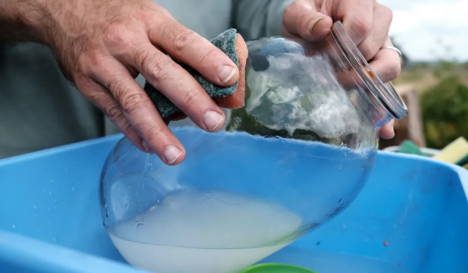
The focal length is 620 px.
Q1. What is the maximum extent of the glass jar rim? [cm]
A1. The true length of the glass jar rim, not its pixel size, is 9.6 centimetres.

